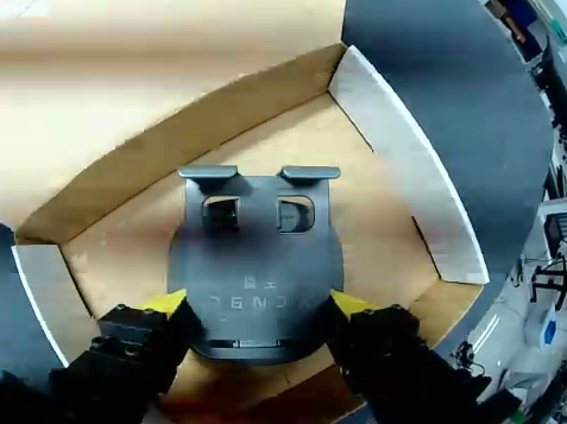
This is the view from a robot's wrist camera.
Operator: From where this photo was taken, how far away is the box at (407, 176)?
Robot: 11.8 centimetres, roughly.
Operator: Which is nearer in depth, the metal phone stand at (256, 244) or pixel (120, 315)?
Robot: Going with pixel (120, 315).
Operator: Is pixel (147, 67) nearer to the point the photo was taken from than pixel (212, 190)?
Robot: no
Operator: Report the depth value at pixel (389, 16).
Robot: It's 15.6 centimetres away.
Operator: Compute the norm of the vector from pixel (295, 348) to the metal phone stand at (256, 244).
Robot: I'd say 5.1 centimetres.
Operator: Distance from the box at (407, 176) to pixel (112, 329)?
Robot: Just about 14.2 centimetres.
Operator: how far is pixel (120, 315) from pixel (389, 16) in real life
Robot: About 27.2 centimetres, straight-line.
